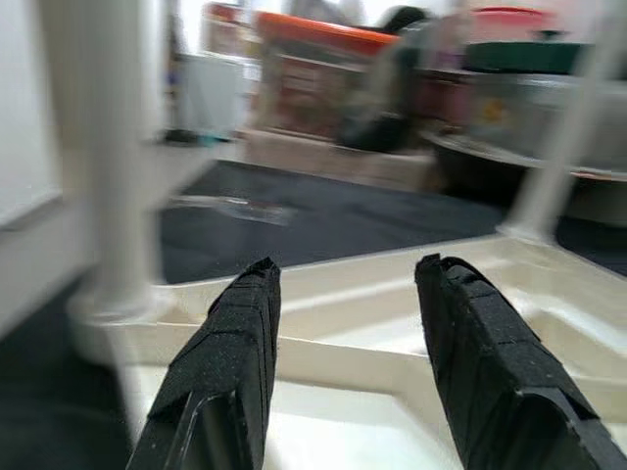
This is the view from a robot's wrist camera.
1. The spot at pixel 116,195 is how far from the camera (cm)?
About 24.0 cm.
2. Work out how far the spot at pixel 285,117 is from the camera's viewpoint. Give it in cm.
102.6 cm from the camera.
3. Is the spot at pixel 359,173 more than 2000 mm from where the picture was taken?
no
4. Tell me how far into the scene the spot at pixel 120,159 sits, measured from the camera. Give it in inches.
It's roughly 9.2 in from the lens.
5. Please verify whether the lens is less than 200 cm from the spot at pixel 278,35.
yes
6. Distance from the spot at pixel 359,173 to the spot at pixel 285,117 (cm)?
Close to 24.3 cm.
